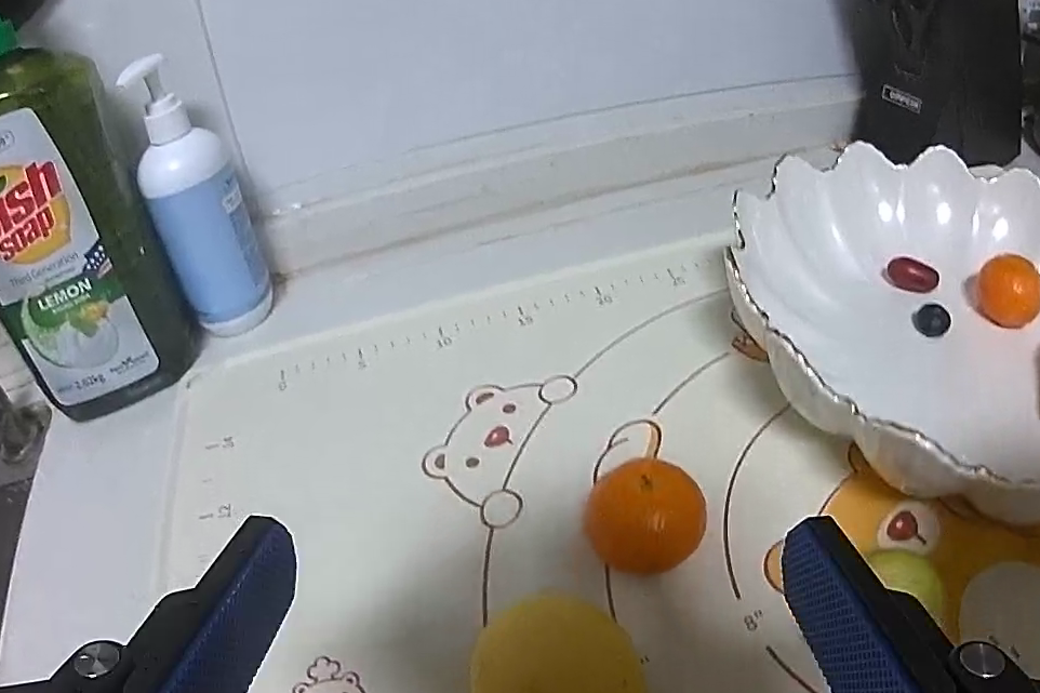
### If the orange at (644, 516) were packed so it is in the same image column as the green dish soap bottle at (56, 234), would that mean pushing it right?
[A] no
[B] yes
A

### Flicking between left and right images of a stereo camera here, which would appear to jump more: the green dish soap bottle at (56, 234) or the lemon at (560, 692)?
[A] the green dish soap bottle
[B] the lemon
B

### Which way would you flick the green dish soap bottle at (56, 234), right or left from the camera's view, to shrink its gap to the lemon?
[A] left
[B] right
B

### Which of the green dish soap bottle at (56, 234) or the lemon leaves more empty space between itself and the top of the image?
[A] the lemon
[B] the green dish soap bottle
A

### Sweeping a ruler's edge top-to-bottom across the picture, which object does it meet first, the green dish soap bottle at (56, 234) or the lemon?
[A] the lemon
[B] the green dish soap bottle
B

